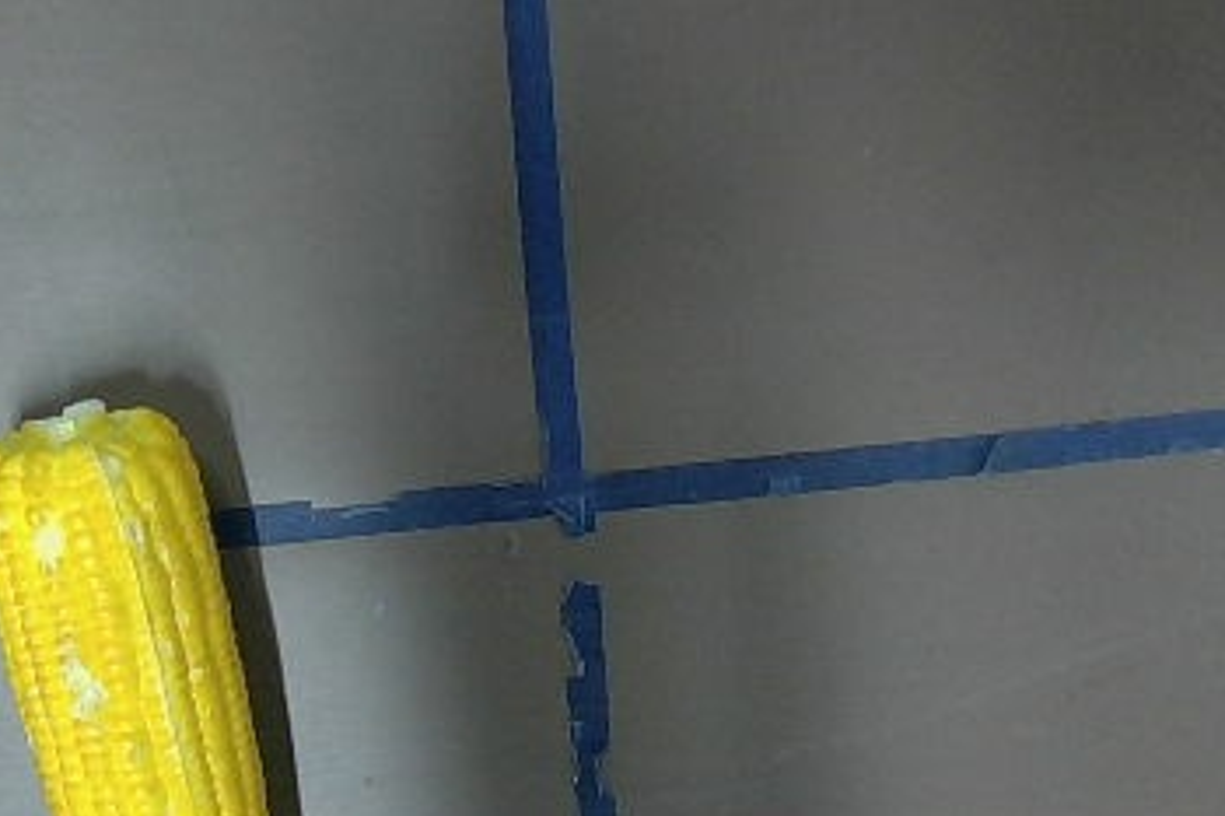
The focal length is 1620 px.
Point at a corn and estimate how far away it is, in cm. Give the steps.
Location: (92, 544)
Edge pixels: (50, 803), (257, 749)
Span in the image = sqrt((257 - 50)**2 + (803 - 749)**2) = 214 px
Physical span ~ 4.7 cm
Depth = focal length * physical span / span in the image = 1620 * 4.7 / 214 = 35.6 cm
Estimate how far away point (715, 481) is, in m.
0.395
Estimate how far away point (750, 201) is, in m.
0.382
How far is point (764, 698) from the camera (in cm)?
40.7
